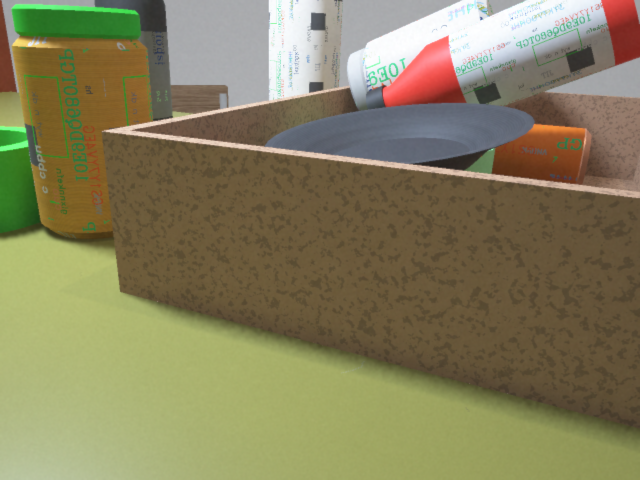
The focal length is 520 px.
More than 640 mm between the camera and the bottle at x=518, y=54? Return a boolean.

False

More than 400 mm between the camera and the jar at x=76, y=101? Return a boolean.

False

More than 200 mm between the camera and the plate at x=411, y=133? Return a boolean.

True

